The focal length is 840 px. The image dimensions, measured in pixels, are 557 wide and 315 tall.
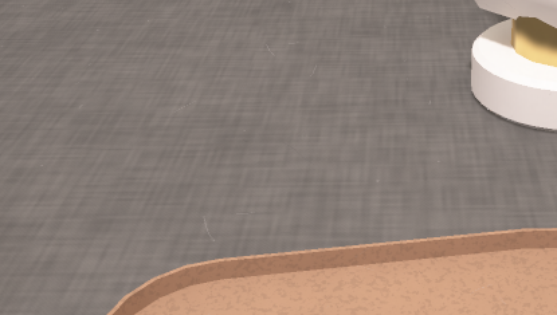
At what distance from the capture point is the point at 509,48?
21.72 inches

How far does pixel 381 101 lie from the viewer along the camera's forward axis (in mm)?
576

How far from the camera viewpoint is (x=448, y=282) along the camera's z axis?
1.307 ft

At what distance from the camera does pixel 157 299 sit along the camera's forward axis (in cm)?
41.0

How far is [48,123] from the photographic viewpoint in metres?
0.59

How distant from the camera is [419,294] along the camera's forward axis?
393mm

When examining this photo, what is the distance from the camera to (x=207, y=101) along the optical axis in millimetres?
598

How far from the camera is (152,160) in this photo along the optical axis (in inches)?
20.95
